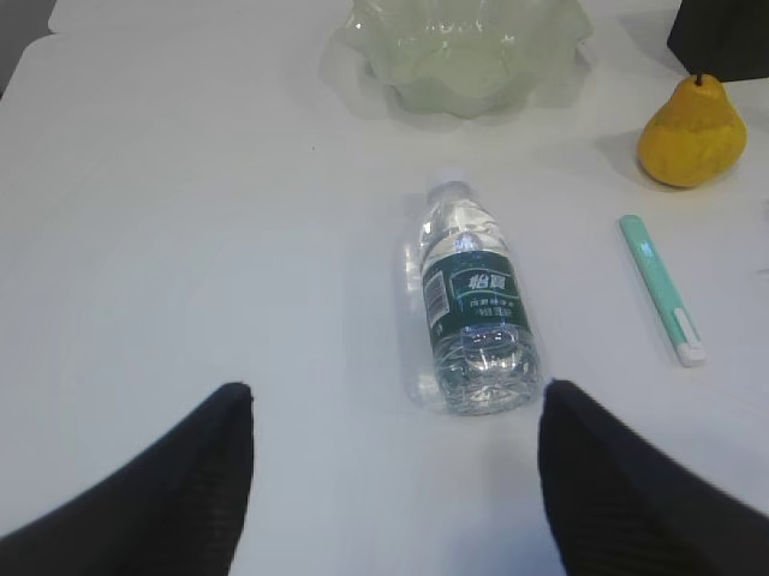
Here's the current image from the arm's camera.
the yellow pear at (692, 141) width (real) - 2.6 inches
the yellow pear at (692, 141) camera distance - 16.9 inches
